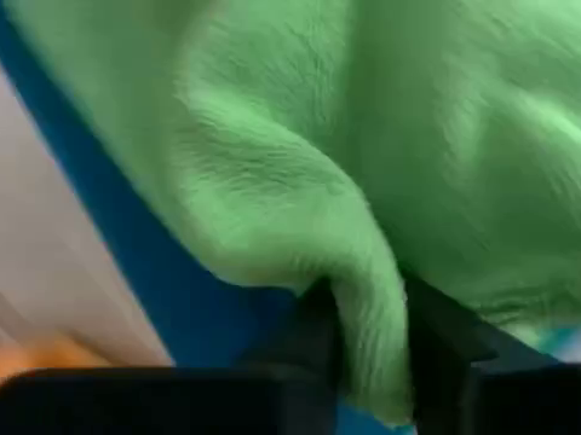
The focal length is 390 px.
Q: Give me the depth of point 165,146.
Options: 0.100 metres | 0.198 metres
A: 0.100 metres
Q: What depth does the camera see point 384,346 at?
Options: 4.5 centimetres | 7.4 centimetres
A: 7.4 centimetres
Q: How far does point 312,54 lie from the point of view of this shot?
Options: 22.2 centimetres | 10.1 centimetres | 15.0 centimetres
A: 10.1 centimetres
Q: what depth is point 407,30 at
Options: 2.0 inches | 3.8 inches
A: 3.8 inches
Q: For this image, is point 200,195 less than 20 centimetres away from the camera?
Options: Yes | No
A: Yes
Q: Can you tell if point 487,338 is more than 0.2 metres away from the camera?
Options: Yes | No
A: No
